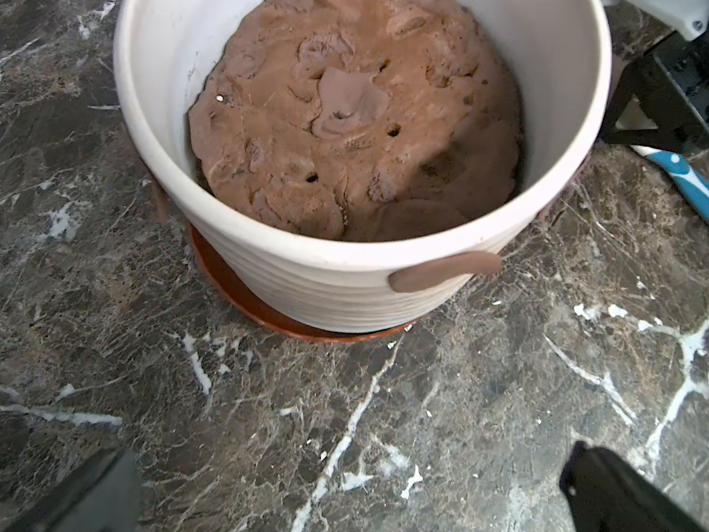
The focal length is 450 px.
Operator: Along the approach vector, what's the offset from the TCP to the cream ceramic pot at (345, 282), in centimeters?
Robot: 6.5 cm
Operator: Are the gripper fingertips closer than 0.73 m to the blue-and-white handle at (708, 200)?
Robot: yes
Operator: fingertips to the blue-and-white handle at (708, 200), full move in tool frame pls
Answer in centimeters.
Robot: 26.3 cm right, 5.5 cm down, 23.7 cm forward
